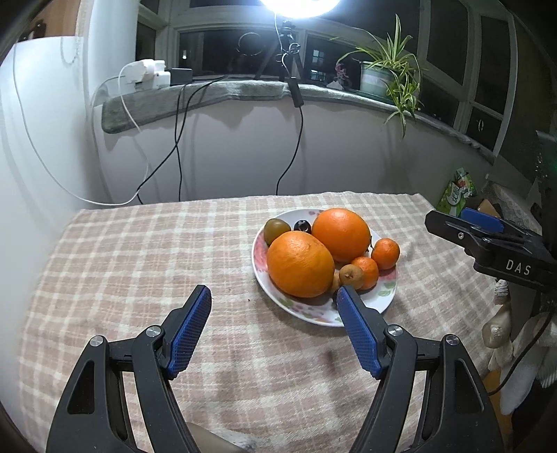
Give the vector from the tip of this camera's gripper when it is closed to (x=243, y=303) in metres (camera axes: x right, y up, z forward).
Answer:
(-0.034, -0.043, 0.092)

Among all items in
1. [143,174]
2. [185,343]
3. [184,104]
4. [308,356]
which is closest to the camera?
[185,343]

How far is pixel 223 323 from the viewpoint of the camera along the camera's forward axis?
0.200 meters

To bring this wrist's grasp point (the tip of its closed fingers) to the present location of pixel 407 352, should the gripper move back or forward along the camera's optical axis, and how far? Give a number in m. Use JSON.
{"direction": "back", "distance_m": 0.073}

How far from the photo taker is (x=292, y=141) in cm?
47.6

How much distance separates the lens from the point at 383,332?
0.071 metres

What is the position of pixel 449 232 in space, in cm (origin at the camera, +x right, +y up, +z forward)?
(13.0, -0.1, 11.9)

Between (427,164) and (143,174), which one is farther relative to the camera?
(427,164)

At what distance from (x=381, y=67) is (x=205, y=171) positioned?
21.61 inches

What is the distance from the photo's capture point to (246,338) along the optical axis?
0.191m

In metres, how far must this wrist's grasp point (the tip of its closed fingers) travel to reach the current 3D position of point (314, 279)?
0.068

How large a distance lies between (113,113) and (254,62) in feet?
2.918

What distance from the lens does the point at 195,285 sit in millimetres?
233

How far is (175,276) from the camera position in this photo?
9.37 inches

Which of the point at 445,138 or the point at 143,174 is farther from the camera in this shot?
the point at 445,138

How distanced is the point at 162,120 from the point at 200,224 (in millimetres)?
277

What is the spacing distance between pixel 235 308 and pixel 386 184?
2.007ft

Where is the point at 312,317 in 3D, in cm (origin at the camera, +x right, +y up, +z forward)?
(3.5, -7.9, 18.2)

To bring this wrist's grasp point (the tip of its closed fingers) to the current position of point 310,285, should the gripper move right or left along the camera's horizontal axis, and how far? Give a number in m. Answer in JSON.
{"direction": "right", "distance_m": 0.033}

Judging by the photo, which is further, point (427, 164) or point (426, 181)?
point (426, 181)

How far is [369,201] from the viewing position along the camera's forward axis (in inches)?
15.88

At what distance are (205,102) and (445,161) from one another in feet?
2.658

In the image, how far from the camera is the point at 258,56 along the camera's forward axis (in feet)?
2.820

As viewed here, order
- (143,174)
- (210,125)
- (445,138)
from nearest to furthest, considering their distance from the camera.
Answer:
(210,125)
(143,174)
(445,138)

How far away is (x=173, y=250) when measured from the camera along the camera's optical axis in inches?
10.57

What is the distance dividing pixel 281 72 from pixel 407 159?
46.3cm

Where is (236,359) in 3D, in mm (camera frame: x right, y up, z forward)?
(-35, -119, 172)
